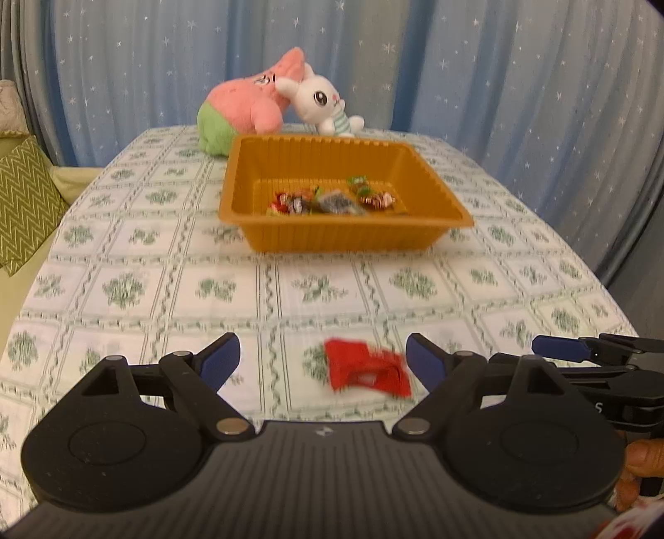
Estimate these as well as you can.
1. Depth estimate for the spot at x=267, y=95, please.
0.475 meters.
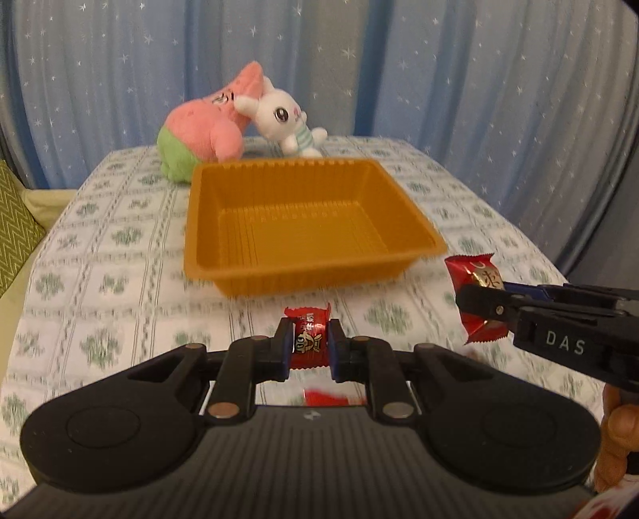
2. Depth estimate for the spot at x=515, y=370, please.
0.257 meters.
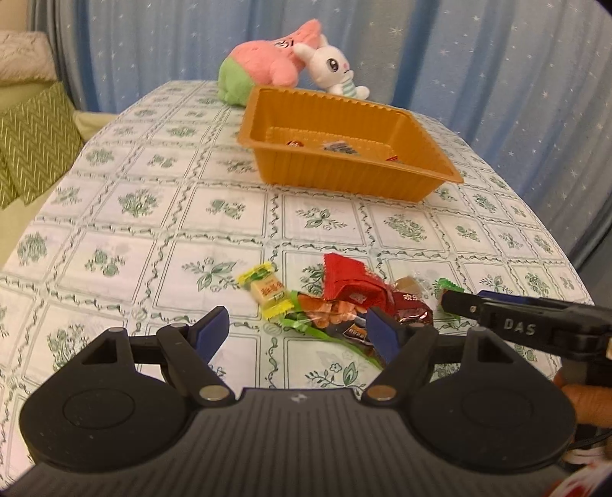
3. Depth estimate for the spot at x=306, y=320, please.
0.195 meters.
